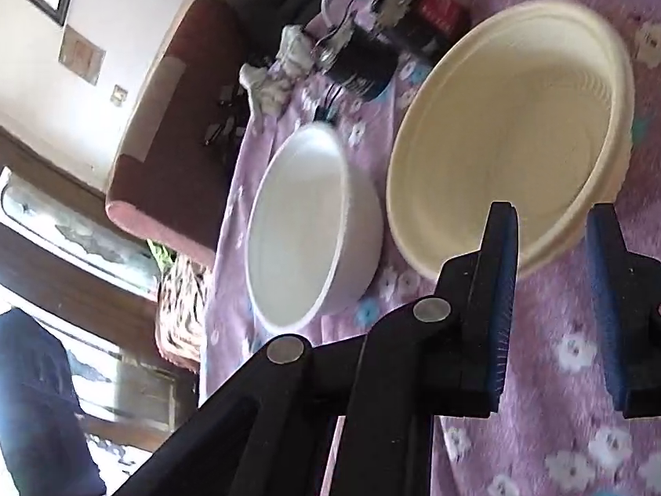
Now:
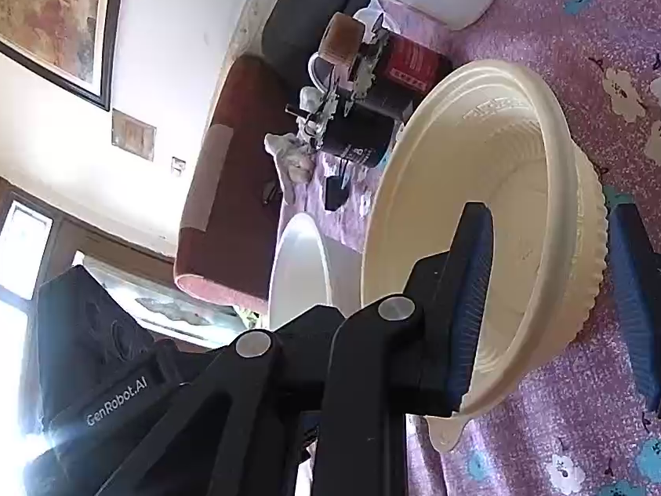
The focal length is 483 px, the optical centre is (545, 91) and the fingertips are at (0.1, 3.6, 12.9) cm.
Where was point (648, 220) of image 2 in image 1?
out of view
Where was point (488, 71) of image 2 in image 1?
[548, 9]
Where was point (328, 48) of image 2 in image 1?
out of view
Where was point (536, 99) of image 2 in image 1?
[601, 30]
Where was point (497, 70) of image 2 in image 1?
[559, 8]
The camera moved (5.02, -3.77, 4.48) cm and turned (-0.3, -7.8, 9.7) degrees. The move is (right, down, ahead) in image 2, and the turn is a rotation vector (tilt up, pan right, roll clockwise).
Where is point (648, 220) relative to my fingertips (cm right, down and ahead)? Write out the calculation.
Match in image 1: out of view, so can't triangulate
Estimated depth ≈ 16.2 cm
Right of the camera ≈ 3.6 cm
Down from the camera ≈ 4.5 cm
From the fingertips = (right, down, depth) - fingertips = (3.6, 4.5, 16.2) - (0.1, 3.6, 12.9) = (3.5, 0.9, 3.3) cm
Would the fingertips close on that exact spot? no
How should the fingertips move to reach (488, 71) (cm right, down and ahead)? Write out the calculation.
Match in image 1: (548, 9)
Lens distortion: small
Without the rotation = (548, 9) rotated by (0.3, 7.8, -9.7) degrees = (600, 1)
Disparity in x = 600 - 488 = 112 px
Pixels from centre = 600 - 545 = 55 px
Depth = (focal length · move right - pixels from centre · move ahead) / disparity = (483 · 5.02 - 55 · 4.48) / 112 = (2424.66 - 246.4) / 112 = 2178.26 / 112 = 19.4 cm
Right of the camera = (x - centre x) · depth / focal length = (488 - 545) · 19.4 / 483 = -2.3 cm
Down from the camera = (y - centre y) · depth / focal length = (71 - 91) · 19.4 / 483 = -0.8 cm
From the fingertips = (right, down, depth) - fingertips = (-2.3, -0.8, 19.4) - (0.1, 3.6, 12.9) = (-2.4, -4.4, 6.5) cm
Would the fingertips close on that exact spot? no
